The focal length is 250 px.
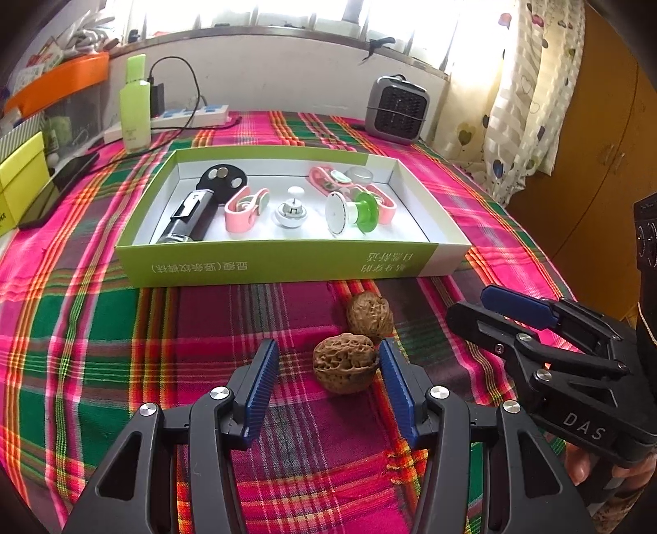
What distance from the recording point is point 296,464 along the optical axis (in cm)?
9.1

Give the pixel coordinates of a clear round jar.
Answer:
(359,175)

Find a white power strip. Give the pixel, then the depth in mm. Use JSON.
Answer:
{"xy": [193, 115], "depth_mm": 324}

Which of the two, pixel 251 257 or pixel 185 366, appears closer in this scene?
pixel 185 366

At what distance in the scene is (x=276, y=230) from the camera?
0.189 meters

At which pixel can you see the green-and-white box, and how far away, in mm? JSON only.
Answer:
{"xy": [283, 263], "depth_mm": 143}

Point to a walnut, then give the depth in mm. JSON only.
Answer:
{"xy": [344, 364], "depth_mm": 110}

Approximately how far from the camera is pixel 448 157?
0.652 m

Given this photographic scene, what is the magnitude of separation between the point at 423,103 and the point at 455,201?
0.787 ft

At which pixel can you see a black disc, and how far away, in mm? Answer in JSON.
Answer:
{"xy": [224, 181], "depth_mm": 190}

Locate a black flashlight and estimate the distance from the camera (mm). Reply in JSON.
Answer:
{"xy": [189, 218], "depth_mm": 147}

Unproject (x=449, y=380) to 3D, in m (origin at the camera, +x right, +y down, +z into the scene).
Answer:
(0.074, 0.062, 0.132)

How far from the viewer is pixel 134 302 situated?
12.4cm

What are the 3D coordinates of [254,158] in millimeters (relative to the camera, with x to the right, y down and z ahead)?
(-73, -120, 223)

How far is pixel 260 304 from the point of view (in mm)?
145

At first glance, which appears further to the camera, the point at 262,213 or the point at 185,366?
the point at 262,213

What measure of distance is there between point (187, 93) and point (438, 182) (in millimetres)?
589

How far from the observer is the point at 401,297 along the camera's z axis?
171 mm

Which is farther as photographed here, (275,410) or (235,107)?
(235,107)

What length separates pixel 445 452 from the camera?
1.94 inches

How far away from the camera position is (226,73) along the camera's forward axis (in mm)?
414

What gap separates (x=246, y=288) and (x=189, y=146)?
0.267 metres

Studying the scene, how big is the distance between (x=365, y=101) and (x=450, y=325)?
26.42 inches
